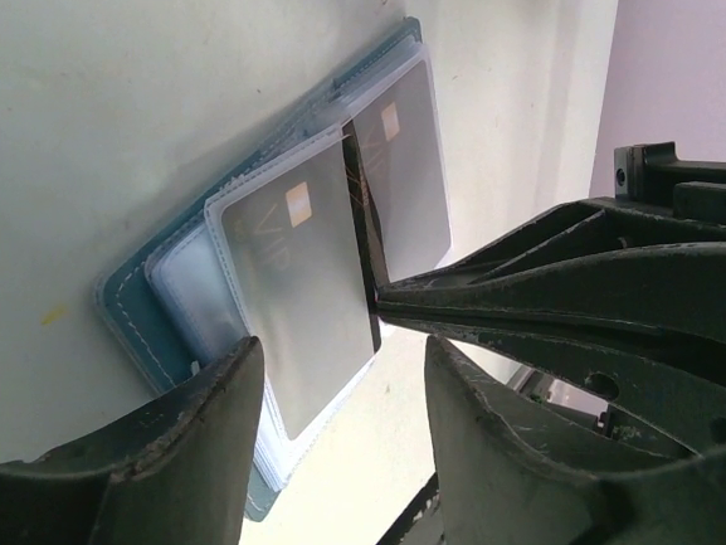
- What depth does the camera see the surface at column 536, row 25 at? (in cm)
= 35.8
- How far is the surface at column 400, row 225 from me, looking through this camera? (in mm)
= 206
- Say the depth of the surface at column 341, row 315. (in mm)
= 180
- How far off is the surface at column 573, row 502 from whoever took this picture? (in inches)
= 2.0
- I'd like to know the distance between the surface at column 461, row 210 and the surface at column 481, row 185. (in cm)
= 3.2
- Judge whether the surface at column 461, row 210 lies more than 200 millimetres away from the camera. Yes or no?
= yes
